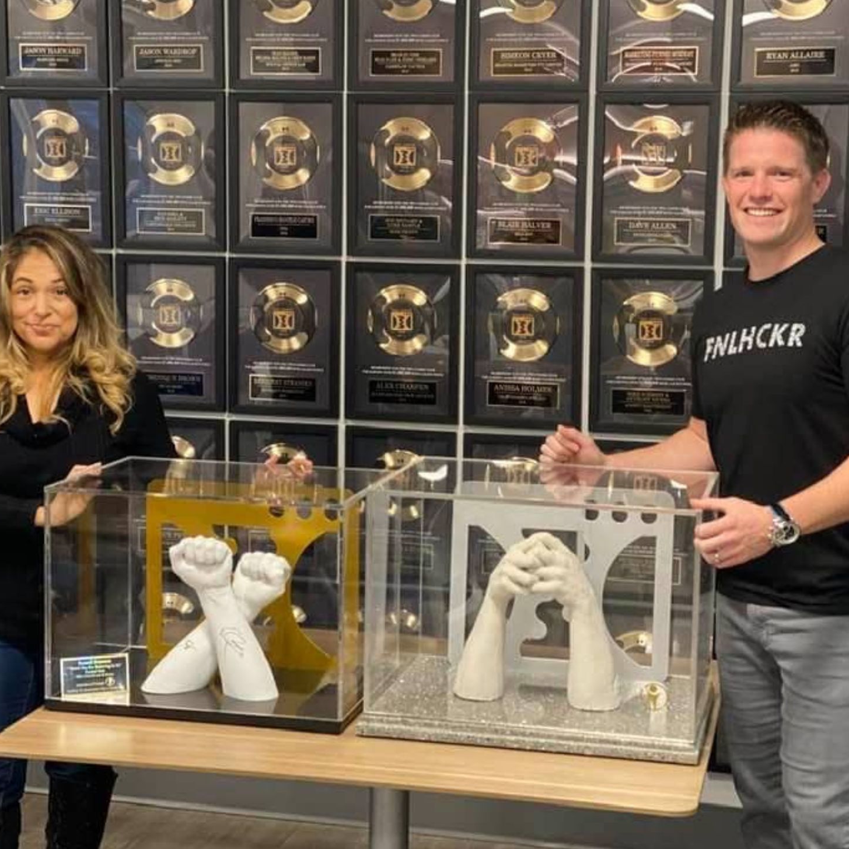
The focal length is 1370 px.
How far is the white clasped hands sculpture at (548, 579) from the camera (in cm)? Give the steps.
Edge pixels: (569, 549), (570, 705)
Physical size ≈ 20.5 cm
Size in pixels = √((570 - 569)² + (705 - 549)²) = 156 px
Depth = focal length × physical size / size in pixels = 1370 × 20.5 / 156 = 180.0 cm
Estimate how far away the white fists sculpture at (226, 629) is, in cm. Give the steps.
Edge pixels: (202, 536), (186, 693)
Physical size ≈ 21.5 cm
Size in pixels = √((202 - 186)² + (693 - 536)²) = 158 px
Depth = focal length × physical size / size in pixels = 1370 × 21.5 / 158 = 186.4 cm
